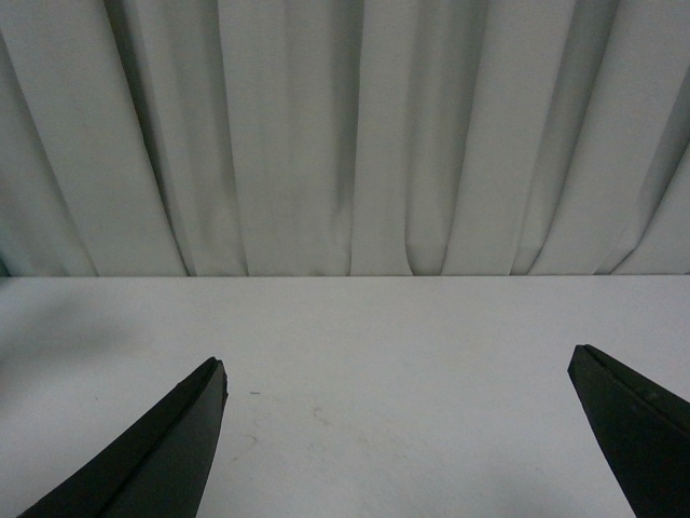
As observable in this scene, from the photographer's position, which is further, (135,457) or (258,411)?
(258,411)

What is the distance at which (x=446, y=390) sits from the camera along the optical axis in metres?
0.44

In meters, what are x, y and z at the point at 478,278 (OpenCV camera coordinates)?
(0.190, 0.021, 0.613)

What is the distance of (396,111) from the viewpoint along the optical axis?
17.77 inches

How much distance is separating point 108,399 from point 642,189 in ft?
2.12

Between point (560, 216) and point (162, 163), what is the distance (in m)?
0.50

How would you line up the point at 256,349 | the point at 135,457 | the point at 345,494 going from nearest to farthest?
the point at 135,457
the point at 345,494
the point at 256,349

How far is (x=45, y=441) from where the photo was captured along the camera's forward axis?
15.37 inches

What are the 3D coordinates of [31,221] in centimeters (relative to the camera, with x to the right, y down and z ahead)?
(-42.3, -5.7, 57.3)

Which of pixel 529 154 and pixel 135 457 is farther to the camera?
pixel 529 154

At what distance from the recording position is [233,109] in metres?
0.46

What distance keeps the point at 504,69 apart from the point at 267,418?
411 millimetres

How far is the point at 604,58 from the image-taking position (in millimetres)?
422

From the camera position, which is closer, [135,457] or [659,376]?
[135,457]

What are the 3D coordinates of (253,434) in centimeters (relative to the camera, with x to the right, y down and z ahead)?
(-8.4, 15.7, 39.4)

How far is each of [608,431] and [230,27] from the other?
444 millimetres

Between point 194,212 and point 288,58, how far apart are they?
23.1 cm

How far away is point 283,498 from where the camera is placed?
34.1cm

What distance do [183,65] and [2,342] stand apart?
0.39 m

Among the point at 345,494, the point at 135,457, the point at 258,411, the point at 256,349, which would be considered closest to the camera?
the point at 135,457

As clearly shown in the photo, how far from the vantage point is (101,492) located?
6.2 cm

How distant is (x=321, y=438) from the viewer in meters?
0.39

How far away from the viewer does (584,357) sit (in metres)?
0.10
